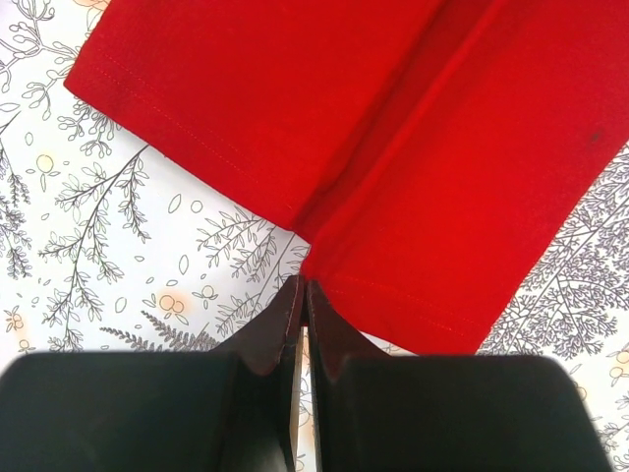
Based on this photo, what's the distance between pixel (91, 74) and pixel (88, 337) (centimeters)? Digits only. 14.0
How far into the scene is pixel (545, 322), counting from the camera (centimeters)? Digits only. 19.0
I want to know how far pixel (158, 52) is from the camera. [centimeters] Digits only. 16.7
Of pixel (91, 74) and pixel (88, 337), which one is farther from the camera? pixel (88, 337)
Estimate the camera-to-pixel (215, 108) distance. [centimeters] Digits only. 17.3
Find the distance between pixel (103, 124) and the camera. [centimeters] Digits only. 18.6
